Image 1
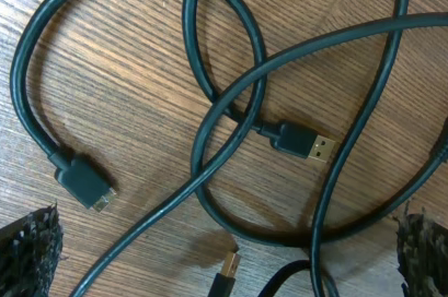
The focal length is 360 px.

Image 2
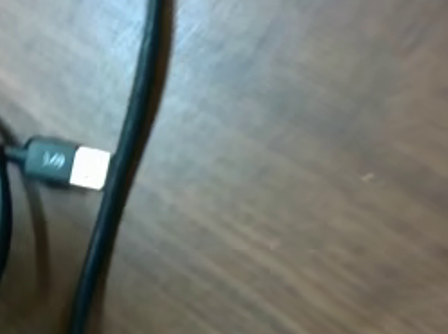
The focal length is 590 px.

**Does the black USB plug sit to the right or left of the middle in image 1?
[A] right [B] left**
B

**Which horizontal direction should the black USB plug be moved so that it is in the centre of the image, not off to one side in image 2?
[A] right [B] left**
A

